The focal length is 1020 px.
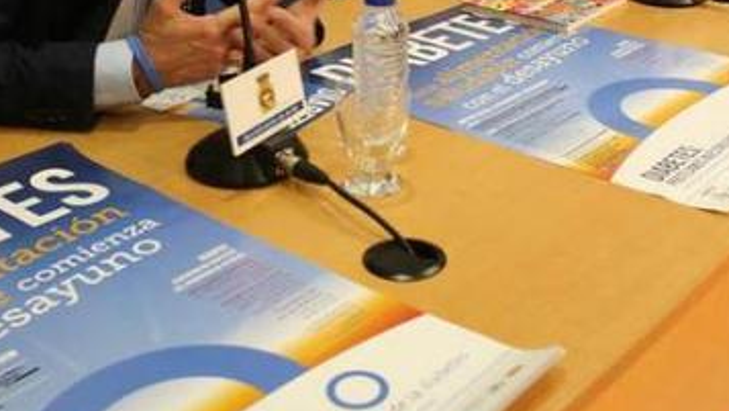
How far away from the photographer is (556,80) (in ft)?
4.23

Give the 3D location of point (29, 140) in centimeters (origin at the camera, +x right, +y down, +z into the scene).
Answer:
(-37, -8, 116)

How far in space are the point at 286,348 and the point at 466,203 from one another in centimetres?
29

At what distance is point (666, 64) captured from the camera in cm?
133

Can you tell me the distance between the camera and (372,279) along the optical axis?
0.89 meters

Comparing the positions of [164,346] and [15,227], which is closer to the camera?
[164,346]

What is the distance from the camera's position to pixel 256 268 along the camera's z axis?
2.94ft

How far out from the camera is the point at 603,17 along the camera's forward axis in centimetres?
152

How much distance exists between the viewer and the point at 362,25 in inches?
47.5

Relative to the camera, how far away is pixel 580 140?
3.69 feet

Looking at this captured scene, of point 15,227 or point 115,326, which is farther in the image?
point 15,227

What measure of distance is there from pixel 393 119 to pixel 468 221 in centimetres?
18

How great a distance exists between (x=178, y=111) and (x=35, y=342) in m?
0.46

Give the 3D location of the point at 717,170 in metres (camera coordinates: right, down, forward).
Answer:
(0.37, -0.04, 1.06)

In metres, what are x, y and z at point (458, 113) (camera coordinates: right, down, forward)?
(0.11, -0.11, 1.20)

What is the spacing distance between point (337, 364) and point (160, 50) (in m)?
0.52

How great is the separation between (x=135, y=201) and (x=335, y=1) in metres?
0.71

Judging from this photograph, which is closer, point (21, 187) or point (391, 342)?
point (391, 342)

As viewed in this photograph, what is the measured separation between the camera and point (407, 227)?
97 centimetres

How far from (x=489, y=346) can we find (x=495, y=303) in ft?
0.23

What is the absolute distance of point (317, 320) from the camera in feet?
2.71
